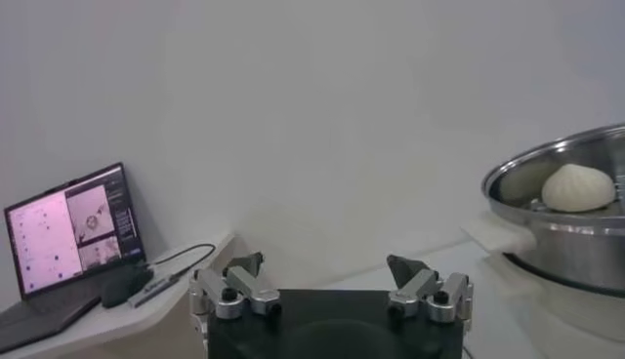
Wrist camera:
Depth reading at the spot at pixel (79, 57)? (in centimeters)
~81.9 centimetres
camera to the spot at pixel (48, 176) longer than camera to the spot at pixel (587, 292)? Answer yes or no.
yes
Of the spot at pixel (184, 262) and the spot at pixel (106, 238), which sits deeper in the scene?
the spot at pixel (106, 238)
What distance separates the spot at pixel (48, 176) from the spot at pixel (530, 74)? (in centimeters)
~122.6 centimetres
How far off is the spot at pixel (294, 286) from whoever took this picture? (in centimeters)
~82.2 centimetres
